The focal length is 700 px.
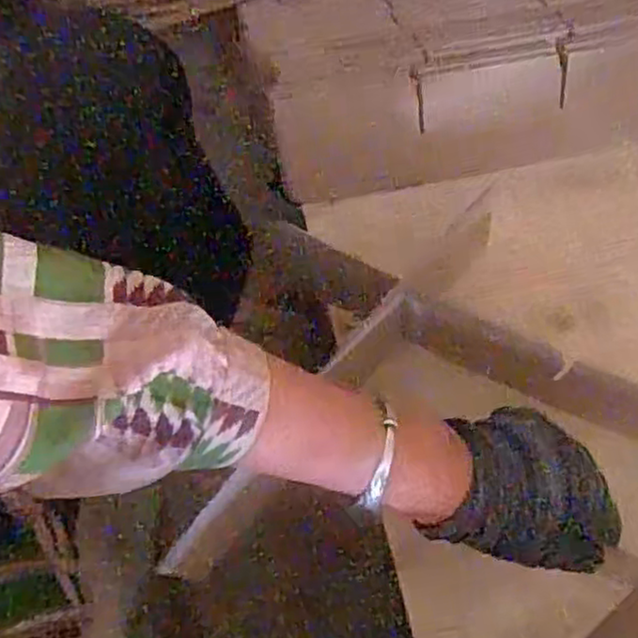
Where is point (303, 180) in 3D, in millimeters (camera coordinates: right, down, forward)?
(-14, -127, 641)

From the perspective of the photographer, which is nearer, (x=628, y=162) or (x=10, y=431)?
(x=10, y=431)

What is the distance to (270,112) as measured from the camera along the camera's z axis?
61.6cm

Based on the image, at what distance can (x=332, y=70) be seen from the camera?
60.3cm

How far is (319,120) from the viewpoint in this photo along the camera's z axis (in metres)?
0.62

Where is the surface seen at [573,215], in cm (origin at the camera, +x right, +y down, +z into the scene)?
(23.3, -9.5, 61.9)

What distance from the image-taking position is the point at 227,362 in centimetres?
35.6

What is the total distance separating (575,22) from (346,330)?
13.74 inches

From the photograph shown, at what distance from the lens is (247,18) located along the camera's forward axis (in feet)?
1.99

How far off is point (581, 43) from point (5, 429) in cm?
54.6

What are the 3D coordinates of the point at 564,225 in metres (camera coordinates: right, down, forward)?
(0.224, -0.086, 0.617)

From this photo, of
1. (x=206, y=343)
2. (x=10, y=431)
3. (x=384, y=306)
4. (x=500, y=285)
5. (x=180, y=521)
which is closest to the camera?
(x=10, y=431)

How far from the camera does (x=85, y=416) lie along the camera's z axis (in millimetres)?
321

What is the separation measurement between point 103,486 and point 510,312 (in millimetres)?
366

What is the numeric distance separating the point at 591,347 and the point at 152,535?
0.39 metres

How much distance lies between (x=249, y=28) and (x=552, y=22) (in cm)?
26.5

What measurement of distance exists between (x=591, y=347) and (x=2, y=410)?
18.63 inches

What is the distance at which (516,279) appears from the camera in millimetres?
599

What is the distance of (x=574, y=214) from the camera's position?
0.62 meters

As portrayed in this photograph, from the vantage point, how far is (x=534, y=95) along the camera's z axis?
0.61 meters

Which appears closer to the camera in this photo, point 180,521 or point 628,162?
point 180,521

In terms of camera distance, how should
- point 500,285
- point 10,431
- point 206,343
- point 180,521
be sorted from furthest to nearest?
point 500,285
point 180,521
point 206,343
point 10,431

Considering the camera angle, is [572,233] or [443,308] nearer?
[443,308]
